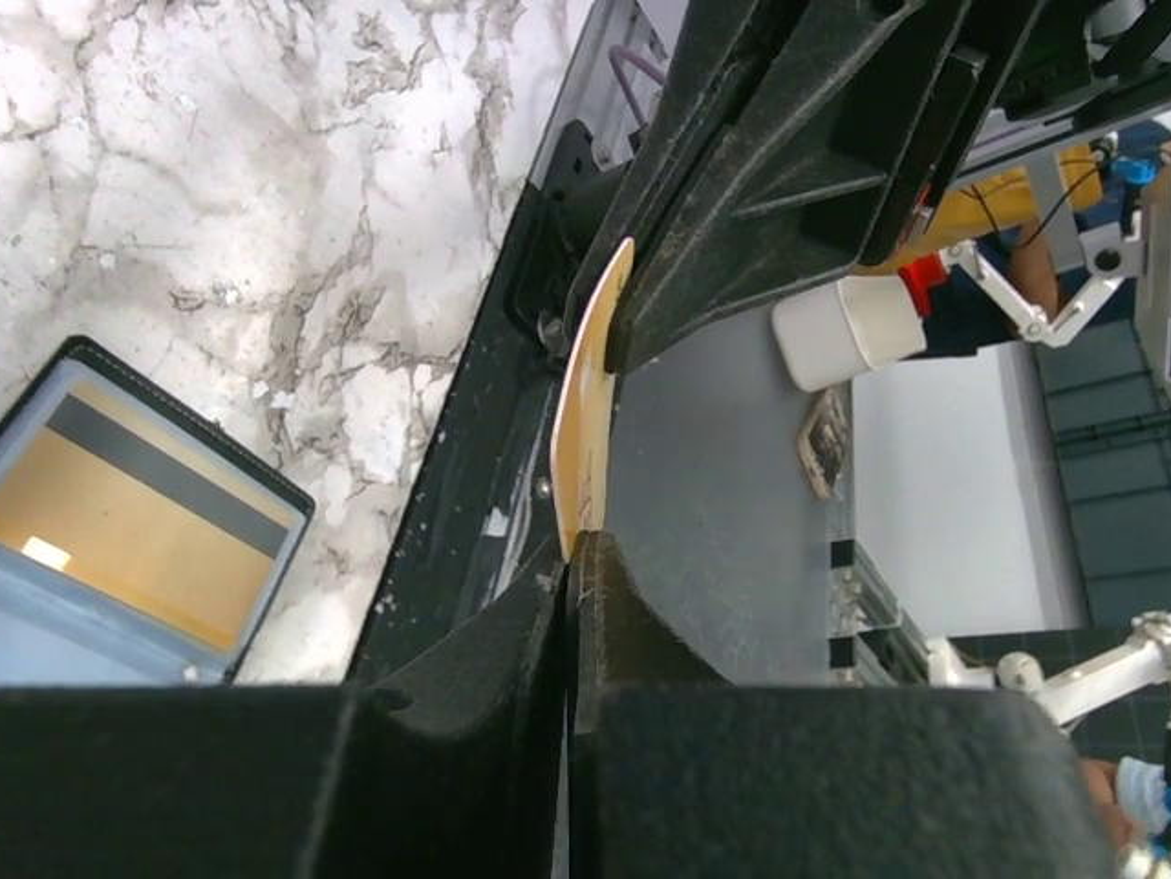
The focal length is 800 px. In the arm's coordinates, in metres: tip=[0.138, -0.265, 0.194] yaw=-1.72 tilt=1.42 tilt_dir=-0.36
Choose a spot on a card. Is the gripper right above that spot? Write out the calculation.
Card: pixel (586, 412)
Going straight down, the gripper lands at: (110, 652)
Offset right in the picture ≈ -0.013 m (measured in the arm's xy plane; from this camera angle, the point appears right of the landing spot)
Offset up in the picture ≈ 0.019 m
Picture right, in the arm's axes = (cos(yaw), sin(yaw)) = (cos(-1.72), sin(-1.72)) = (-0.149, -0.989)
Picture up, in the arm's axes = (-sin(yaw), cos(yaw)) = (0.989, -0.149)
Move = offset right × picture right + offset up × picture up = -0.013 × (-0.149, -0.989) + 0.019 × (0.989, -0.149) = (0.021, 0.010) m
New position = tip + move = (0.138, -0.265) + (0.021, 0.010) = (0.159, -0.255) m
Length of the move = √(0.021² + 0.010²) = 0.023 m
Lined up (within 0.02 m)? 0.023 ≥ 0.02, so no
